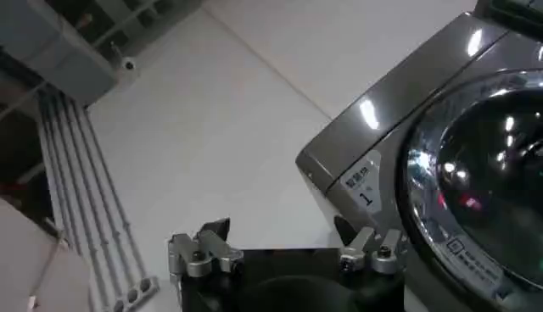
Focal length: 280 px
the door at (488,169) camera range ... 62.6 centimeters
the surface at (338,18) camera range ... 208.0 centimeters
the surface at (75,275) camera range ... 122.2 centimeters
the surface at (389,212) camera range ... 62.4 centimeters
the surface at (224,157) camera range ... 183.0 centimeters
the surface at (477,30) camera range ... 77.8 centimeters
